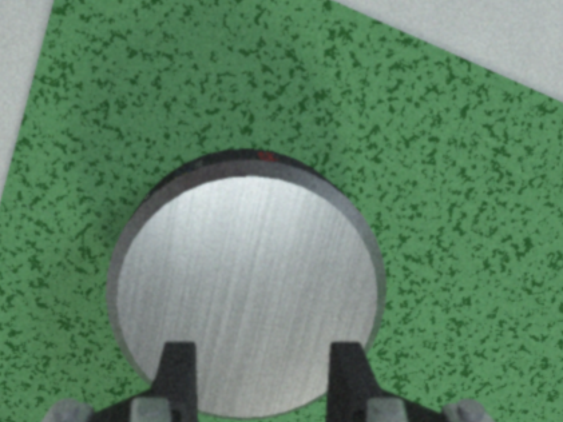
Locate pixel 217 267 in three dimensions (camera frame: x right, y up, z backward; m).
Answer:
(-0.019, -0.016, -0.156)

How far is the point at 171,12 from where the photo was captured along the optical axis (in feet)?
0.565

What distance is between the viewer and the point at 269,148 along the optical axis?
18.5cm

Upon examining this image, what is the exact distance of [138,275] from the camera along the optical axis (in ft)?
0.507

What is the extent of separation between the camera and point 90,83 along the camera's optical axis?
0.572 feet

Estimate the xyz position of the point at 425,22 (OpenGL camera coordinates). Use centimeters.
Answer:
(4.6, 6.0, -18.3)

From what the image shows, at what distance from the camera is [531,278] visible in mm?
207

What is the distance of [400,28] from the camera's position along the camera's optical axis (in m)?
0.182

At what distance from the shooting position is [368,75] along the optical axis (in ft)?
0.601

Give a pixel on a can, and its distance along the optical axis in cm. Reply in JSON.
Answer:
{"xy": [246, 281], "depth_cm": 15.8}

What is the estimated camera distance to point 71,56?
0.564ft
